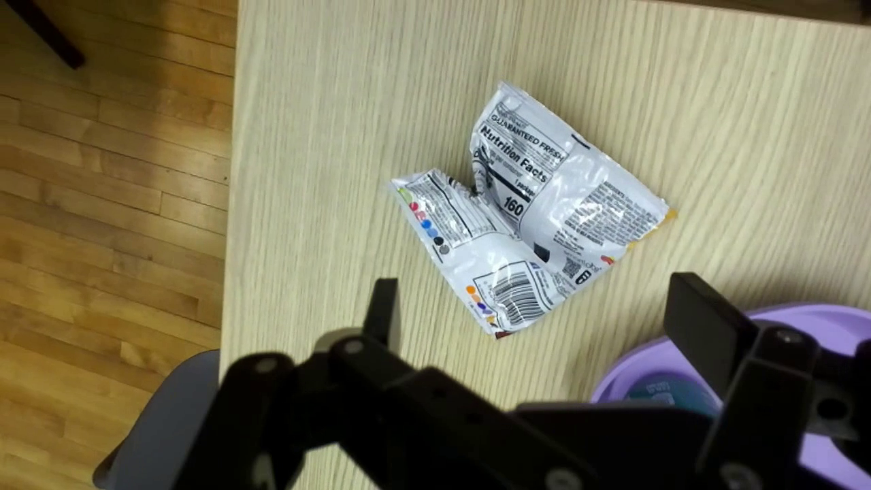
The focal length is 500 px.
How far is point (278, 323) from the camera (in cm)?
34.2
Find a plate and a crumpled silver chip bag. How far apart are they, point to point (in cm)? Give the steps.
Plate: pixel (816, 316), depth: about 27.5 cm
Crumpled silver chip bag: pixel (565, 197), depth: about 26.9 cm
Offset in the image plane: about 15.6 cm
Depth offset = 27.5 - 26.9 = 0.6 cm
Distance = sqrt(offset in the image plane^2 + depth offset^2) = sqrt(15.6^2 + 0.6^2) = 15.6 cm
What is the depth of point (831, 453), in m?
0.293
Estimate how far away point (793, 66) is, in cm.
25.8
